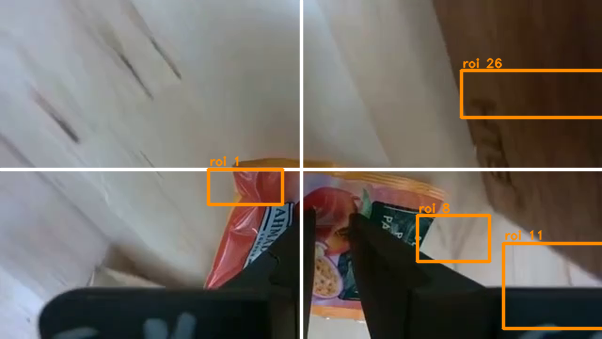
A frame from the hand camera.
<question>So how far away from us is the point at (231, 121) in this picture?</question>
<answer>around 8.2 cm</answer>
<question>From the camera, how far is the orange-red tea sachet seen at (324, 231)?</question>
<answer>around 10.0 cm</answer>
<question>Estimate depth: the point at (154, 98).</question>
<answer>around 7.8 cm</answer>
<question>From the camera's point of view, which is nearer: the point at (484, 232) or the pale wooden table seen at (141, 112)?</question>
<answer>the pale wooden table seen at (141, 112)</answer>
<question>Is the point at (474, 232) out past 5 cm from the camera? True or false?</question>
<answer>true</answer>
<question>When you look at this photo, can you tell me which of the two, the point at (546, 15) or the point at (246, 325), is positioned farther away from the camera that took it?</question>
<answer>the point at (546, 15)</answer>
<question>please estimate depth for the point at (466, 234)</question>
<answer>around 10.9 cm</answer>
